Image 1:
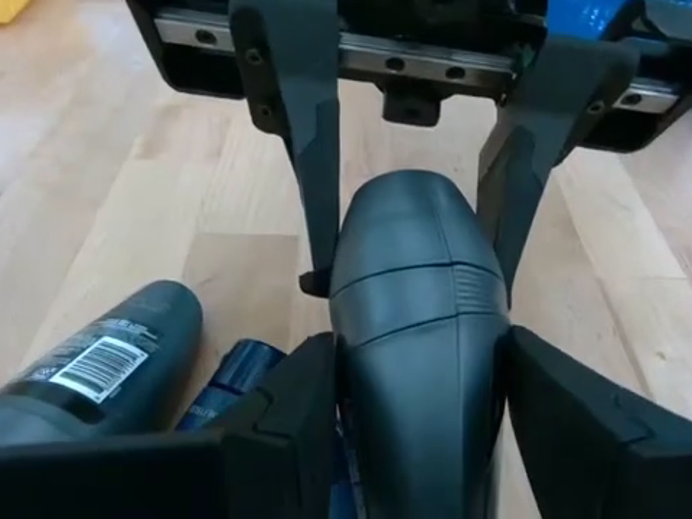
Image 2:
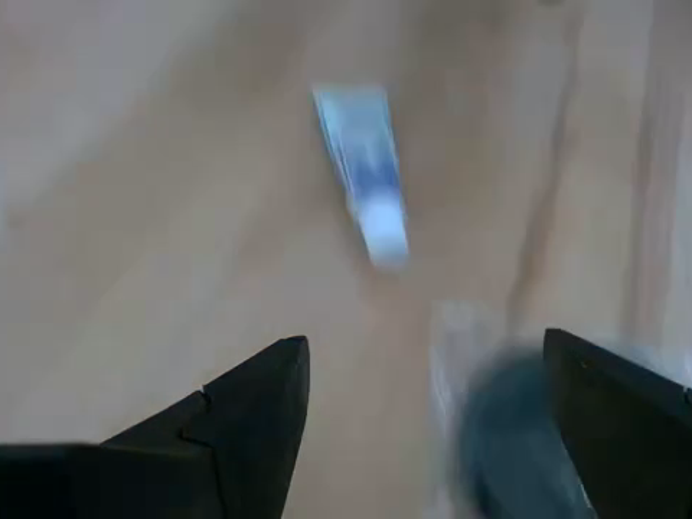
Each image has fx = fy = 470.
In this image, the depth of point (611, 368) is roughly 7.9 cm.
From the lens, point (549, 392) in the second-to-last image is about 7.5 cm away.
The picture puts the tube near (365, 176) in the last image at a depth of 21.2 cm.
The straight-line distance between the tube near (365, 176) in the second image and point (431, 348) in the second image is 8.3 cm.
